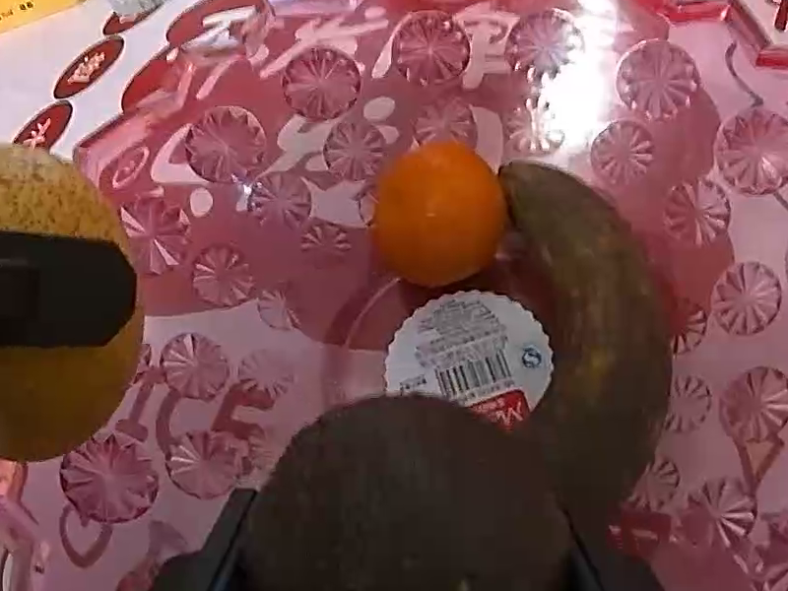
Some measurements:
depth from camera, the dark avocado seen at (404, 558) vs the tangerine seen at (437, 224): closer
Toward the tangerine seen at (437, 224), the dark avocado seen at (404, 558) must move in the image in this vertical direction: up.
